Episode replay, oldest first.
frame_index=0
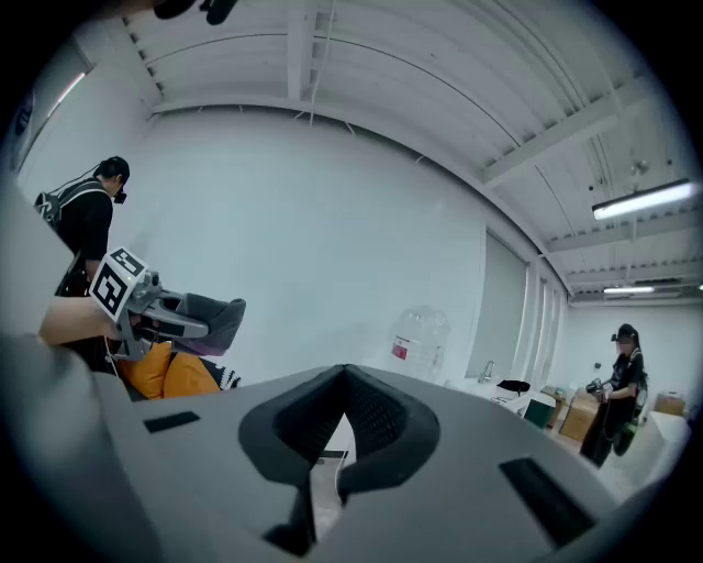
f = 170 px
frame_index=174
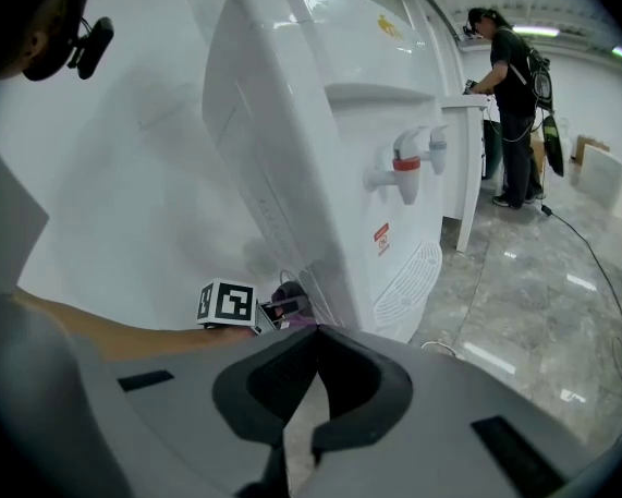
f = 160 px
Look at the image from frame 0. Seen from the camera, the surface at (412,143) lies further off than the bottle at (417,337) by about 0.391 meters.
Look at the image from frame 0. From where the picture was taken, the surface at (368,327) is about 1.070 meters away.
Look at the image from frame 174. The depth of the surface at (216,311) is 0.204 meters.
